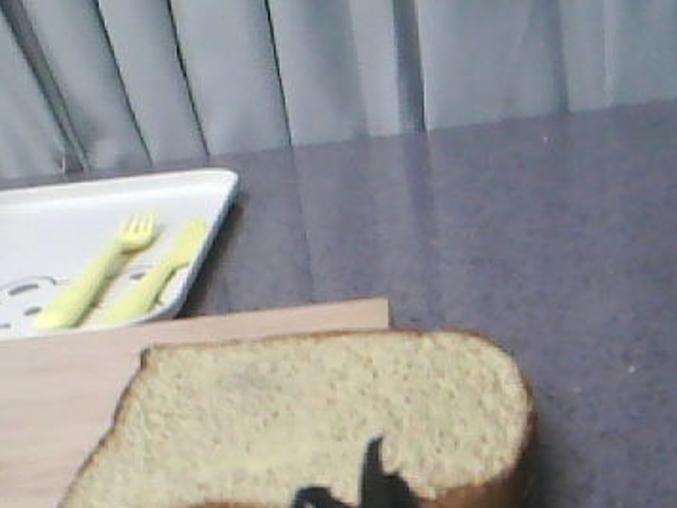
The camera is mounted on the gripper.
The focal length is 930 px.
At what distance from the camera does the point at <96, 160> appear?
79.7 centimeters or so.
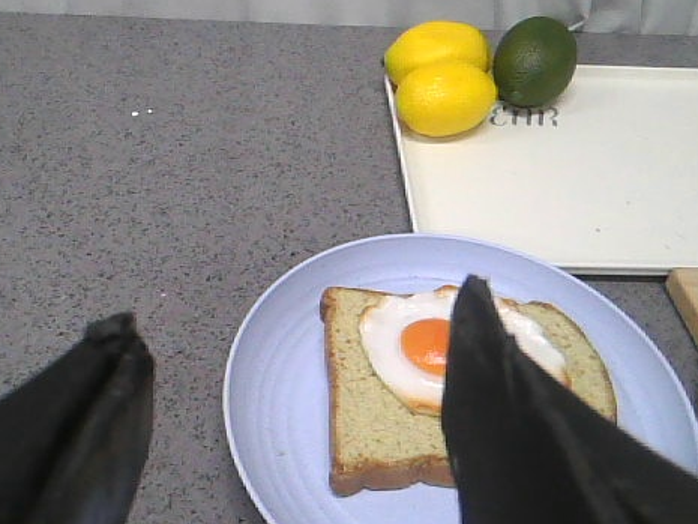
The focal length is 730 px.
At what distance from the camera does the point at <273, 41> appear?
69.4 centimeters or so.
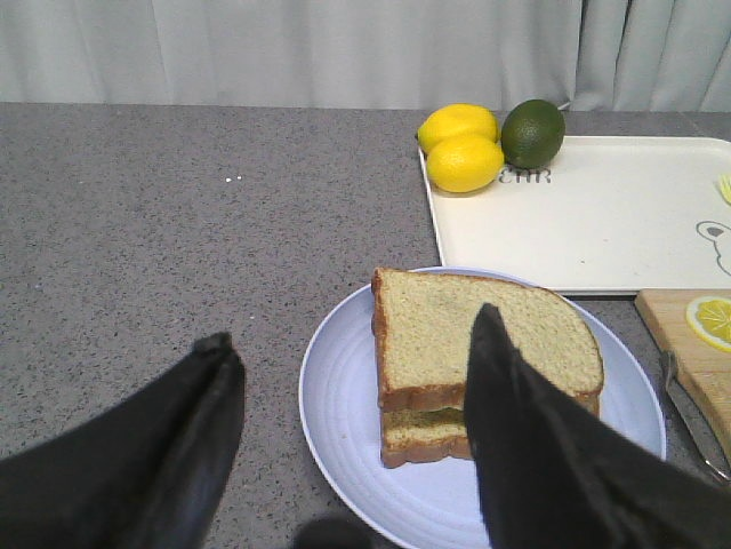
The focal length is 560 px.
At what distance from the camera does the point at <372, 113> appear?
73.4 centimeters or so.
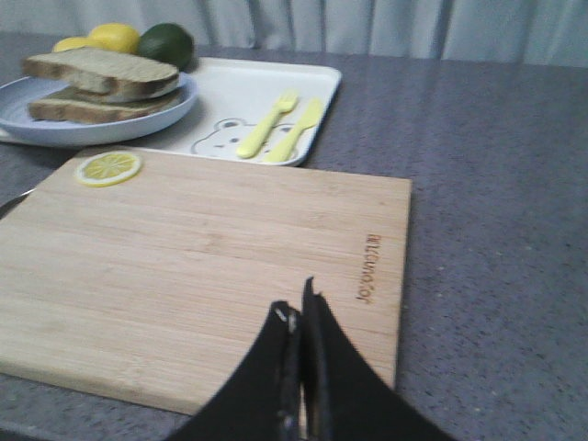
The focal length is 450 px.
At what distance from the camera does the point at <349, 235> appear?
34.6 centimeters or so.
